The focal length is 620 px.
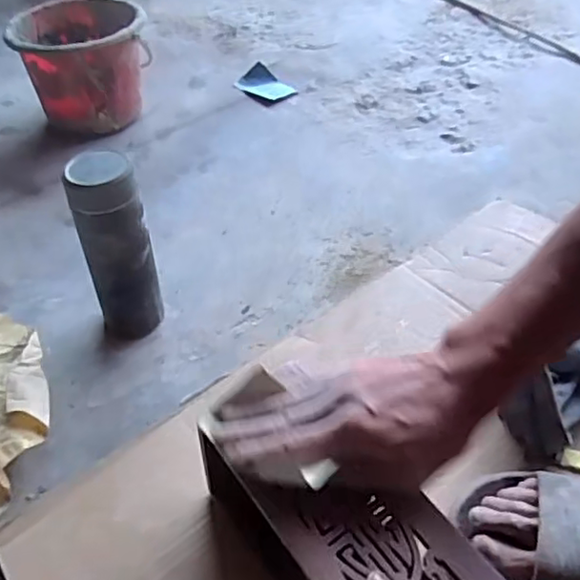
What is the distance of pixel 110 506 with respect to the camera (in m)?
0.55

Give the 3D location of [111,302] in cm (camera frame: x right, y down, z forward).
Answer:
(-19.1, 1.3, 65.0)

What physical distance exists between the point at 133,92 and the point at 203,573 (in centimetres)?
73.8

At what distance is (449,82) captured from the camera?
1.10 m

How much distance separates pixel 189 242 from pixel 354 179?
0.26 m

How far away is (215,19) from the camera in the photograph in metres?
1.31

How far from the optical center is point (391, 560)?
40.3 centimetres

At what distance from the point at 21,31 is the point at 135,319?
586 millimetres

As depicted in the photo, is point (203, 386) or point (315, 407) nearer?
point (315, 407)

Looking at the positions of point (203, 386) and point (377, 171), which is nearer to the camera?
point (203, 386)

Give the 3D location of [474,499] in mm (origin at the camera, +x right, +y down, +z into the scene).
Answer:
(148, 168, 528)

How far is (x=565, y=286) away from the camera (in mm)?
401

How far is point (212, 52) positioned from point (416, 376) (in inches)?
38.13

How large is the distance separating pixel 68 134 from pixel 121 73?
13.1 cm

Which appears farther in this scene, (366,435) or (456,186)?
(456,186)

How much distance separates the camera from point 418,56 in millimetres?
1167

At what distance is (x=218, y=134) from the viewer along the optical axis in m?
0.97

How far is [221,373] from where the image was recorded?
2.144 ft

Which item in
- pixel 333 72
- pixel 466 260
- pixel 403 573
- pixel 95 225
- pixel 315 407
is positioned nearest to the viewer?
pixel 403 573

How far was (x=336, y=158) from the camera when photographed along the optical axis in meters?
0.93

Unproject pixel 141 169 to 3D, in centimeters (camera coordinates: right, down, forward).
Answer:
(-22.7, -18.5, 91.9)

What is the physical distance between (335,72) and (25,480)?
85.9 cm

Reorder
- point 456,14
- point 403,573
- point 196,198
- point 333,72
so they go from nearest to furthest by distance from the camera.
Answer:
point 403,573 < point 196,198 < point 333,72 < point 456,14
